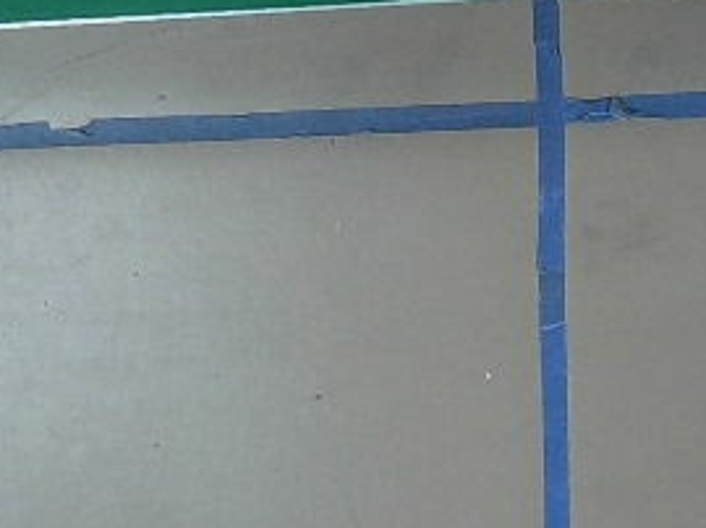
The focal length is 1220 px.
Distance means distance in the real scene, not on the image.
the spot at x=215, y=24 to the spot at x=513, y=448 dist - 20.3 cm
measured depth of the spot at x=589, y=278 - 47.1 cm
distance camera to the spot at x=215, y=24 - 44.8 cm
the spot at x=513, y=448 distance from lens - 49.1 cm
straight-line distance the spot at x=192, y=487 to the spot at x=702, y=100 - 25.0 cm
3D dist the spot at x=406, y=103 to the spot at x=581, y=322 - 11.0 cm
